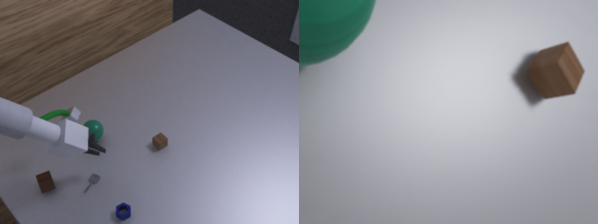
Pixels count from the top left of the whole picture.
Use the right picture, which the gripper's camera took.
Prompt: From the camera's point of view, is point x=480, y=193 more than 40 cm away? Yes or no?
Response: No

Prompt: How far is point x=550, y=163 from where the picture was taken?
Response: About 21.8 cm

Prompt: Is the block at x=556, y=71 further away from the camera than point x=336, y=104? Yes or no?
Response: Yes

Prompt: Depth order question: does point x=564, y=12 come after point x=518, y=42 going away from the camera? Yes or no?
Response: Yes

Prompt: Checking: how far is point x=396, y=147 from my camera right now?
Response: About 14.7 cm

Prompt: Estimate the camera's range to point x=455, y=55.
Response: About 17.7 cm

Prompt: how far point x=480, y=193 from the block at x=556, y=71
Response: About 9.7 cm

